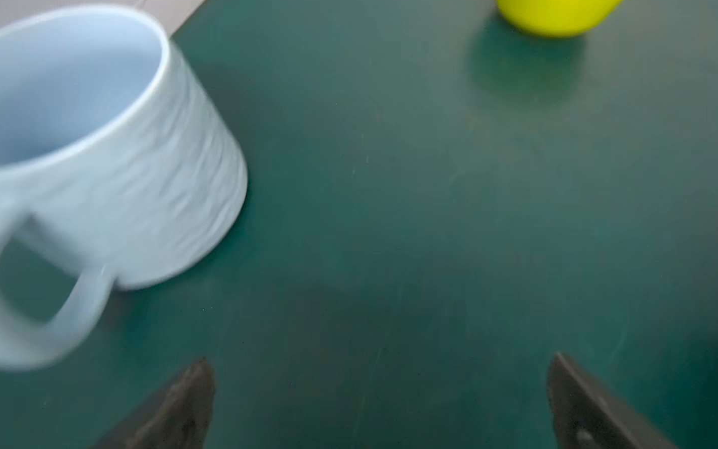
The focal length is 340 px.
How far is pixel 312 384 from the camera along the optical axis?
0.513 ft

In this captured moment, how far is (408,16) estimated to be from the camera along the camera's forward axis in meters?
0.278

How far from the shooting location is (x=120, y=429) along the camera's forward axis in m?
0.076

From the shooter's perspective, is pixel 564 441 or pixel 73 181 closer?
pixel 564 441

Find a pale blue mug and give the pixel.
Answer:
[74,168]

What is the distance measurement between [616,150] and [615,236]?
6.2 centimetres

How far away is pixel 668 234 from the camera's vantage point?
6.98 inches

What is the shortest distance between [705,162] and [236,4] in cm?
37.8

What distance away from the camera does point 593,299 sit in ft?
0.539

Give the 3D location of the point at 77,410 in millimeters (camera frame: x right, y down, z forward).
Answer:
(-117, 72, 158)

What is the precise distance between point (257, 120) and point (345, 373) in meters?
0.160

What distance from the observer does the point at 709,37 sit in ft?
0.827

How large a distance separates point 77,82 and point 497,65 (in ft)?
0.845

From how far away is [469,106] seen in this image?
0.226 metres

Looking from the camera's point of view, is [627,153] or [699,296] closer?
[699,296]

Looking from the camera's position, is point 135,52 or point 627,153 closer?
point 135,52

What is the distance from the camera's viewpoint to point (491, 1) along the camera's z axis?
11.09 inches

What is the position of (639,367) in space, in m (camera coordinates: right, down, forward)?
(0.125, 0.059, 0.149)
